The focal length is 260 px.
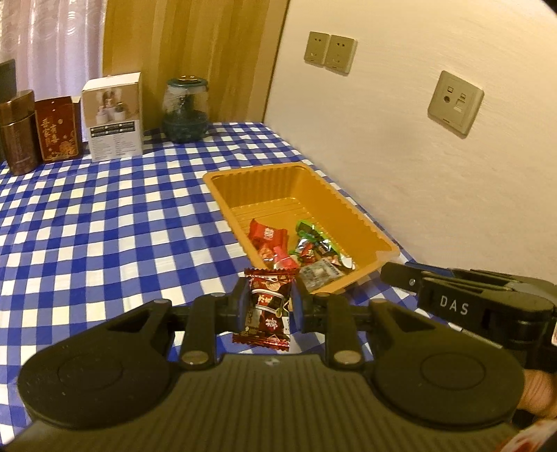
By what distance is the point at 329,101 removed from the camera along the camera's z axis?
0.566m

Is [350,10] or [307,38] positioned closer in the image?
[350,10]

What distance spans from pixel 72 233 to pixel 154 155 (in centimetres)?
28.5

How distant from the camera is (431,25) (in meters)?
0.289

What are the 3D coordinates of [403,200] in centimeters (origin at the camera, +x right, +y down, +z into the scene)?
(25.8, -3.8, 45.2)

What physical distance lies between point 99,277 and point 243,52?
0.681 metres

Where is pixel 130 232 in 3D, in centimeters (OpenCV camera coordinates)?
(-22.7, 2.0, 37.8)

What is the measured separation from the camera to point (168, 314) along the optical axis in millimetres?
85

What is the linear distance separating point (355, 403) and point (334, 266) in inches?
13.92

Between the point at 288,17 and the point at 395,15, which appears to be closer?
the point at 395,15

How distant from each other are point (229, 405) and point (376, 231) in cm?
38.3

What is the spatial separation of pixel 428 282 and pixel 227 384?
0.129 m

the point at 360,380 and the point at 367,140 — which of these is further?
the point at 367,140

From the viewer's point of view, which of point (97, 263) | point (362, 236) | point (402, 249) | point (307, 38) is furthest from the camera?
point (307, 38)

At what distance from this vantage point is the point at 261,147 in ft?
2.250

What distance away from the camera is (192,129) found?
0.611 metres

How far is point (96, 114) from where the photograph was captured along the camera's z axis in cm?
44.3

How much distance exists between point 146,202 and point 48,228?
0.653ft

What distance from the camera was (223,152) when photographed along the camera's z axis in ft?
2.065

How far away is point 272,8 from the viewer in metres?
0.572

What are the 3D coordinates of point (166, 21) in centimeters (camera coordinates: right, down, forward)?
(-26.2, -50.6, 47.8)

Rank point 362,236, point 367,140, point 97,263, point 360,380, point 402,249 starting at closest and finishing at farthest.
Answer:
point 360,380, point 97,263, point 362,236, point 402,249, point 367,140

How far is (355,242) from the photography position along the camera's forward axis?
415 mm
